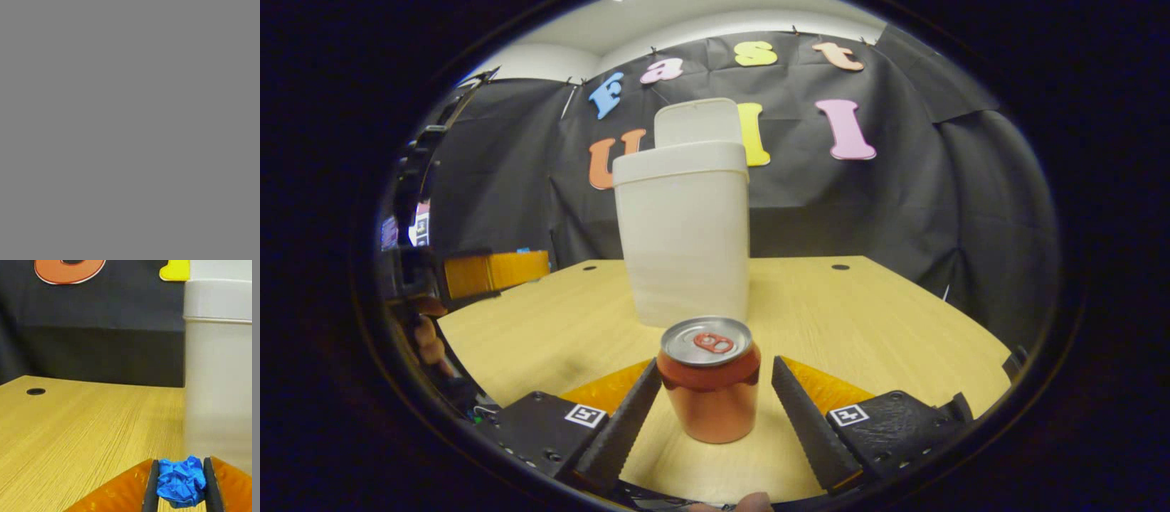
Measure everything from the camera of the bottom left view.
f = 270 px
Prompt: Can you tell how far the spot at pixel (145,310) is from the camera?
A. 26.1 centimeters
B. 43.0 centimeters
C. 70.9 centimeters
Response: C

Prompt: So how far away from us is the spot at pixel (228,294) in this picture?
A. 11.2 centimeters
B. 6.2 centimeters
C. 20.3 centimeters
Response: C

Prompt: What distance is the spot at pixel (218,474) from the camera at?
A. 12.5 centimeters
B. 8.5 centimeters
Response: A

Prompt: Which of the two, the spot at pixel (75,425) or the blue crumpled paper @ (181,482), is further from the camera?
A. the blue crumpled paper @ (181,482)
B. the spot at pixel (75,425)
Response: B

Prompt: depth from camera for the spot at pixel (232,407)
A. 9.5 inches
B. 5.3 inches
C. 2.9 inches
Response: A

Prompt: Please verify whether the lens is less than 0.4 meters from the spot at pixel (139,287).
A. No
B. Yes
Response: A

